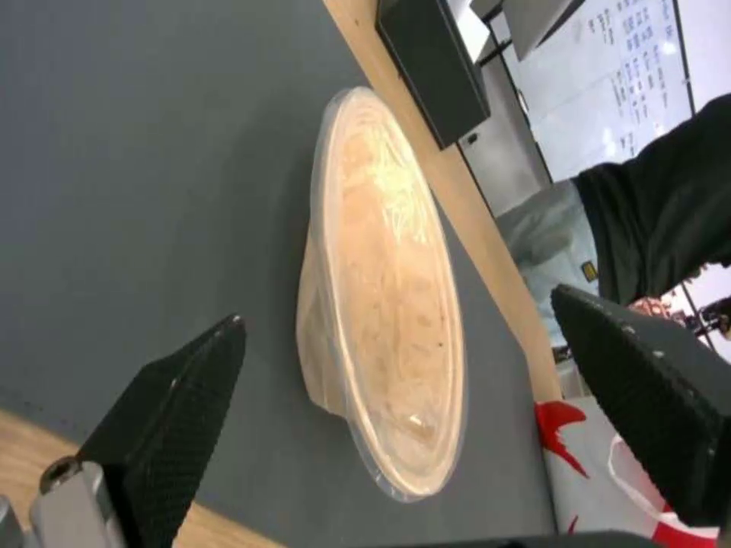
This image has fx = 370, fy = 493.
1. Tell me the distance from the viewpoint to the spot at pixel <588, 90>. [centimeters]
243.7 cm
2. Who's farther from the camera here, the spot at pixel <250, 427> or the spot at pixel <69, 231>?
The spot at pixel <250, 427>
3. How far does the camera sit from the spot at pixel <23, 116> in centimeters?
13.8 cm
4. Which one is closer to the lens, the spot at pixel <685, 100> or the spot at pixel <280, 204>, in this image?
The spot at pixel <280, 204>
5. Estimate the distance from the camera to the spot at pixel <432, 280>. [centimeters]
28.9 cm
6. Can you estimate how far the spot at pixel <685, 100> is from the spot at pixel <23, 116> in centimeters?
322.0 cm
